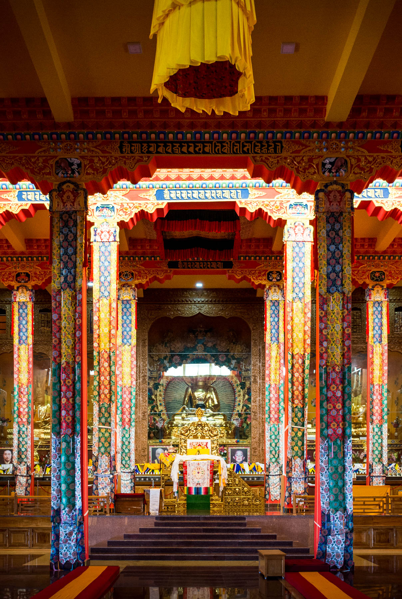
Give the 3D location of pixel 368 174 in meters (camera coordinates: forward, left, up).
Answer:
(8.60, -2.20, 1.64)

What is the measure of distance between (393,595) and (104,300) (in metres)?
6.88

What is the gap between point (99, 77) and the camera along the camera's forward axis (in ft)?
26.2

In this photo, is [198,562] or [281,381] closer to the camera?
[198,562]

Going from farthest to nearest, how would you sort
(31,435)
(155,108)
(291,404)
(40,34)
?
(31,435)
(291,404)
(155,108)
(40,34)

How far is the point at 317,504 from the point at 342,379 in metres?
1.59

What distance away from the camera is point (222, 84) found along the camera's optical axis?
18.9 ft

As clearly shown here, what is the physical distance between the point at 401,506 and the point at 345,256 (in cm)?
623

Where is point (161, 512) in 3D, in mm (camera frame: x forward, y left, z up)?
(12070, 726, -3943)

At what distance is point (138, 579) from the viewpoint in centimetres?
796

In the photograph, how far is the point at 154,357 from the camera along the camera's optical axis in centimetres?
2077

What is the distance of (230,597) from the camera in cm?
687

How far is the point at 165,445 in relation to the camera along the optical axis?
2011cm

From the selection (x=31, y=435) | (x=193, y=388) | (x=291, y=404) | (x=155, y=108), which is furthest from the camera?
(x=193, y=388)

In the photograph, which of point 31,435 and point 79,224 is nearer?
point 79,224

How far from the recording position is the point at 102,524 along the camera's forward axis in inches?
444

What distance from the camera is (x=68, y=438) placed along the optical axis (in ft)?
26.6

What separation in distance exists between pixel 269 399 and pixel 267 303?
239 cm

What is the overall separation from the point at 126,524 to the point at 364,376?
37.1 feet

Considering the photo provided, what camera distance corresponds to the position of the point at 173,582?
25.6 ft

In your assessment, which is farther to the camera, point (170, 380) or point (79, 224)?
point (170, 380)

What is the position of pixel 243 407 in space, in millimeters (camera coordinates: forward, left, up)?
(20422, -1344, -3380)

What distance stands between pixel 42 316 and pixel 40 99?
1329 centimetres
